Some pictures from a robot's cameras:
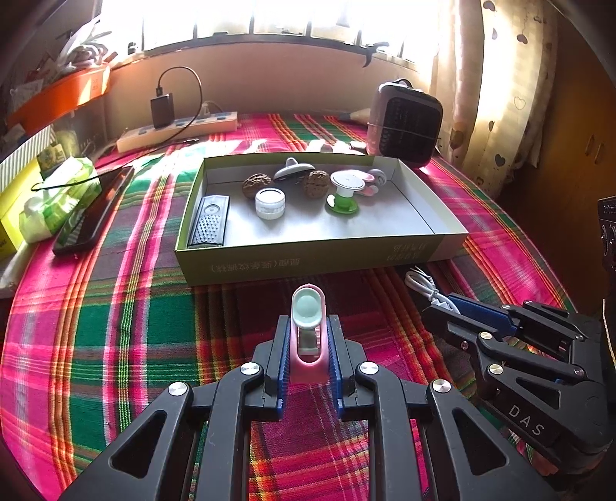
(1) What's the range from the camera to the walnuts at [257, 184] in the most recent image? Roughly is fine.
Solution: About 21 cm
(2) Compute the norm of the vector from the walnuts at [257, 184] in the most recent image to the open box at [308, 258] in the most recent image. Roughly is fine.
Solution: About 10 cm
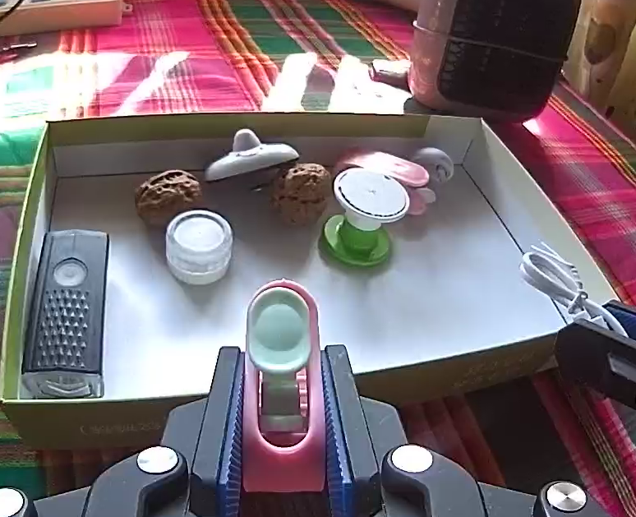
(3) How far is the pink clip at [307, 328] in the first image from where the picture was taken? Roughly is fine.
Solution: About 11 cm
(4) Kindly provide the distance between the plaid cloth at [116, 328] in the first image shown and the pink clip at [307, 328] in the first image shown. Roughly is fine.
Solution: About 14 cm
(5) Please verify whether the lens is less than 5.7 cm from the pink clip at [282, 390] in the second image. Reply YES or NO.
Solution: NO
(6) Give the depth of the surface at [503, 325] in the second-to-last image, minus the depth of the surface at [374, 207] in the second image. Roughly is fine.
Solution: -10 cm
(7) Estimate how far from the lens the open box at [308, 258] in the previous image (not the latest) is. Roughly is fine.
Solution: About 16 cm
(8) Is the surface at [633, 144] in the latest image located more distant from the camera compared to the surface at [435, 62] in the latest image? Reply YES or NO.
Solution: YES
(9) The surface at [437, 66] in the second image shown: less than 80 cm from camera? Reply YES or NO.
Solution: YES
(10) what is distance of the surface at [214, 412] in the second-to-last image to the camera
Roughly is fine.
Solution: About 6 cm
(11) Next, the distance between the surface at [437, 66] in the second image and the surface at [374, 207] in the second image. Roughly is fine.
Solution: About 16 cm
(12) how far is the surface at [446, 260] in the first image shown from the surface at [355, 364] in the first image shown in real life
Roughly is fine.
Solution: About 18 cm
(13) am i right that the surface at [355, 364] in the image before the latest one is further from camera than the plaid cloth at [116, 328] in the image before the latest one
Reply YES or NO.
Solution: NO
